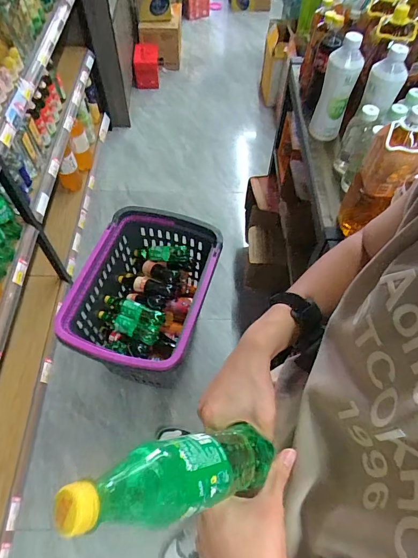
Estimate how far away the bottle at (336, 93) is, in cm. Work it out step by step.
Edges: (357, 32), (317, 140)
True size ≈ 33.4 cm
Size in pixels = √((357 - 317)² + (140 - 32)²) = 115 px
Focal length ≈ 370 px
Depth = focal length × true size / size in pixels = 370 × 33.4 / 115 = 107.5 cm
